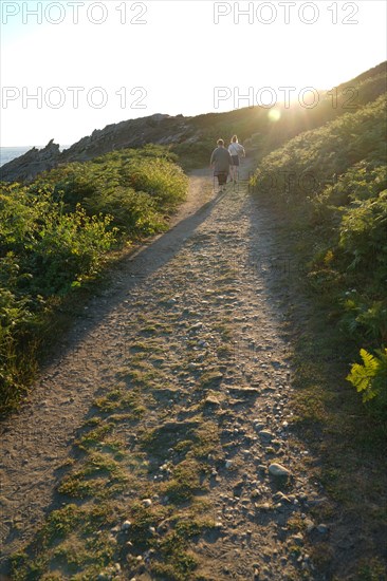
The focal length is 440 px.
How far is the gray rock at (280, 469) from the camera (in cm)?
478.9
